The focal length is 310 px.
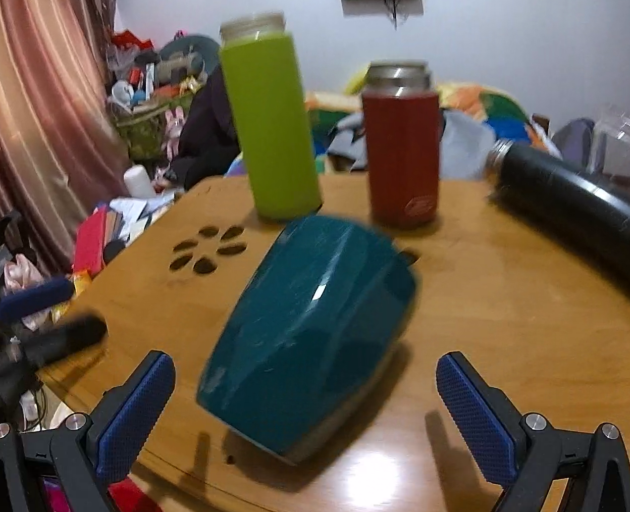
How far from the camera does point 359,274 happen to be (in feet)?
0.36

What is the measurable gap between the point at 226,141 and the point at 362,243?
36.68 inches

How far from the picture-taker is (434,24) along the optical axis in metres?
1.20

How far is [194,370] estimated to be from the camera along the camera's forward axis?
0.16 metres

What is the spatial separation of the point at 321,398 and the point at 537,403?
0.372ft

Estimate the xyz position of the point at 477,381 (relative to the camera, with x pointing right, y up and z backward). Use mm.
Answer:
(52, -40, -84)

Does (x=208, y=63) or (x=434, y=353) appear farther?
(x=208, y=63)

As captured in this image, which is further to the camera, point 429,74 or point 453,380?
point 429,74

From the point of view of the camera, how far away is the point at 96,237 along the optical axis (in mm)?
682

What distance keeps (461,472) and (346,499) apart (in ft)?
0.16

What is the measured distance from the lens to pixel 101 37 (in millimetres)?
1337

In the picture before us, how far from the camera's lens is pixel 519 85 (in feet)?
4.10

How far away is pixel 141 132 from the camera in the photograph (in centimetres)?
155.4

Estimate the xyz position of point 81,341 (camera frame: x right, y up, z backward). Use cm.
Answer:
(-10.5, -3.7, -10.7)

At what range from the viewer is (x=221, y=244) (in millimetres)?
266

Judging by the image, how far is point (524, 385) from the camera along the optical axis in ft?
0.40

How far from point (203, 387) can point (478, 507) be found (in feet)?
0.40

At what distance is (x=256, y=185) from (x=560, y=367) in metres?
0.27

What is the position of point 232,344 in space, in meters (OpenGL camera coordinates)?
(-0.028, -0.030, -0.101)

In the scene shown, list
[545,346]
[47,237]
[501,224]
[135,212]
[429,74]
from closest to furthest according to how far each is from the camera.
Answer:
1. [545,346]
2. [429,74]
3. [501,224]
4. [135,212]
5. [47,237]

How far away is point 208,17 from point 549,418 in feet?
7.09

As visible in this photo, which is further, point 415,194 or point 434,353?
point 415,194

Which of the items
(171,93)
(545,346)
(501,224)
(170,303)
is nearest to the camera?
(545,346)
